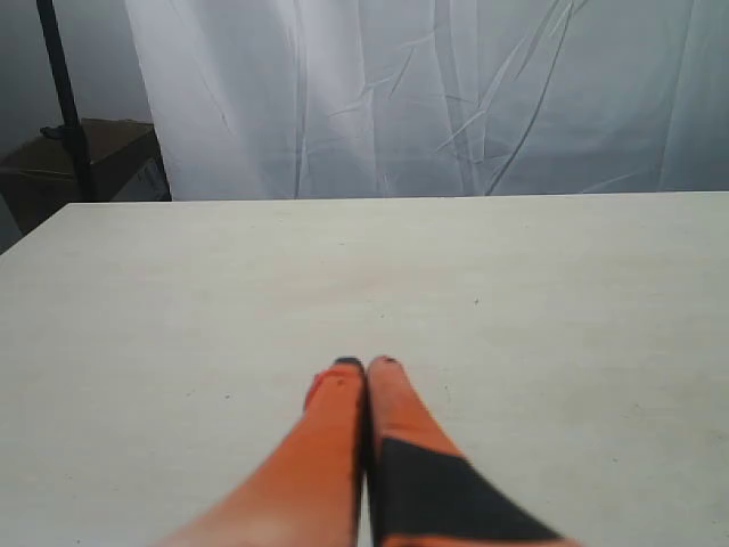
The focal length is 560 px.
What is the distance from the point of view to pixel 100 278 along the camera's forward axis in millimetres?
552

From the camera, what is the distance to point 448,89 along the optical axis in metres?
0.775

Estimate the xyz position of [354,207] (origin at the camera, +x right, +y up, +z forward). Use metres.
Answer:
(-0.010, 0.049, 0.681)

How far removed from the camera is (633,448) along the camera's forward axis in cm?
34.8

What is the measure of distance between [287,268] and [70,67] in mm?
586

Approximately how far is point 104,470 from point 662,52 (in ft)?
2.594

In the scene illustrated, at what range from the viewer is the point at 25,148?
0.862m

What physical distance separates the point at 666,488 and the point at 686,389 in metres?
0.094

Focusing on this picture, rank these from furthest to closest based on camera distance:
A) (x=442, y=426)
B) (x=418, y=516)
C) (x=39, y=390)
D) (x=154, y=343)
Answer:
(x=154, y=343) → (x=39, y=390) → (x=442, y=426) → (x=418, y=516)

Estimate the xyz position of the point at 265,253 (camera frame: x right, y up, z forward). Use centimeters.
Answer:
(-10.2, -0.5, 58.7)

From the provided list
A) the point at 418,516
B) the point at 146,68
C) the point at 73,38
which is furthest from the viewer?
the point at 73,38

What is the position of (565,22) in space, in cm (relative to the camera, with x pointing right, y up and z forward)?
(26.4, 29.4, 73.7)

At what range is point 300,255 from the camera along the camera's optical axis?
58.0 centimetres

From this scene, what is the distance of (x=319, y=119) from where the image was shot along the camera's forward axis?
0.789m

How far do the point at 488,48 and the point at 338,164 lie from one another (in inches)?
10.13

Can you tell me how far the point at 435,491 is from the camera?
0.071 m

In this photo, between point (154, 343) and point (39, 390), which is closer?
point (39, 390)

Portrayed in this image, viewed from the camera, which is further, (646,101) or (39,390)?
(646,101)

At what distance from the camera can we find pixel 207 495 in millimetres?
330

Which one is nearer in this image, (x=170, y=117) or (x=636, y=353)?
(x=636, y=353)

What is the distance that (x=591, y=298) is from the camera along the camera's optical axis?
1.615ft

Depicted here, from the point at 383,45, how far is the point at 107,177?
1.486 feet

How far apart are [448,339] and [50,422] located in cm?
29.1
